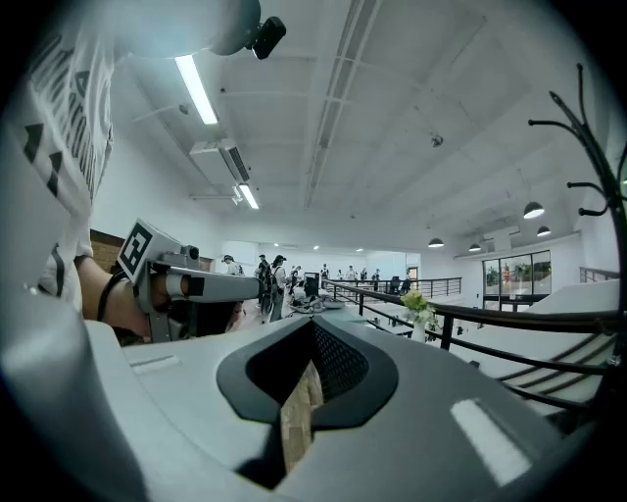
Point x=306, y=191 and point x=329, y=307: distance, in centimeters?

approx. 311.7 centimeters

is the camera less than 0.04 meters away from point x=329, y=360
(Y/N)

N

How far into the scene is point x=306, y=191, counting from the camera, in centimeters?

approx. 392.6 centimeters

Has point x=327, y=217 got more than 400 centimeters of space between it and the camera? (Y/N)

Y

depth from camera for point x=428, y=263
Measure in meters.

approx. 5.152 meters

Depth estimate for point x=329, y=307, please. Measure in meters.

approx. 1.871 meters

